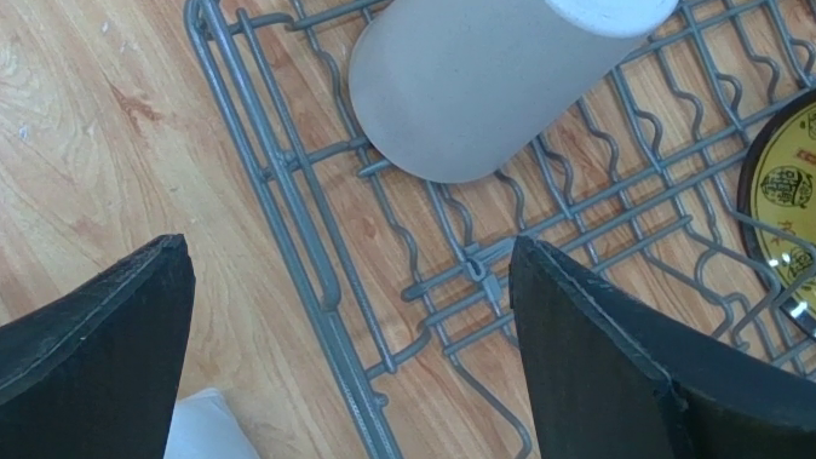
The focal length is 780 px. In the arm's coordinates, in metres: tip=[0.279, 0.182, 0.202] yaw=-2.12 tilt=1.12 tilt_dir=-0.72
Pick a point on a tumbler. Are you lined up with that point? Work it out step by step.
Tumbler: at (509, 16)
Where the gripper would land, going straight down: (210, 301)
Gap right in the picture ≈ 0.069 m
Gap up in the picture ≈ 0.081 m
Picture right, in the arm's axes = (cos(yaw), sin(yaw)) = (cos(-2.12), sin(-2.12)) = (-0.522, -0.853)
Picture up, in the arm's axes = (-sin(yaw), cos(yaw)) = (0.853, -0.522)
Move = gap right × picture right + gap up × picture up = 0.069 × (-0.522, -0.853) + 0.081 × (0.853, -0.522) = (0.033, -0.101) m
New position = tip + move = (0.279, 0.182) + (0.033, -0.101) = (0.312, 0.081) m
Distance to move = √(0.033² + (-0.101)²) = 0.106 m
Lined up (within 0.02 m)? 0.106 ≥ 0.02, so no
